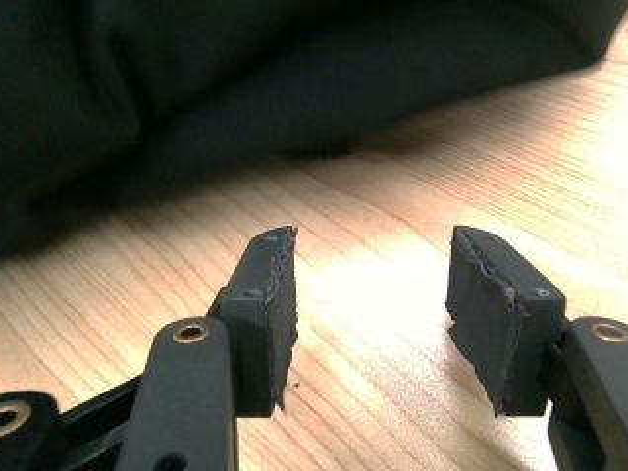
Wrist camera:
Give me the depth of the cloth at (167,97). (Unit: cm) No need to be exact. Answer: Looks like 13 centimeters.
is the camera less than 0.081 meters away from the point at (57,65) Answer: No.
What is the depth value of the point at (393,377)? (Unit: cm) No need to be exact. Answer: Looks like 11 centimeters.
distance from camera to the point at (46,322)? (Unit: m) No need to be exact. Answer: Roughly 0.15 meters.
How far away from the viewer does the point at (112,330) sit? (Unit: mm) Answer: I'd say 140 millimeters.
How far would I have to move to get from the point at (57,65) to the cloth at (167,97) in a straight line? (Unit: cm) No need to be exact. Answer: The distance is about 3 centimeters.
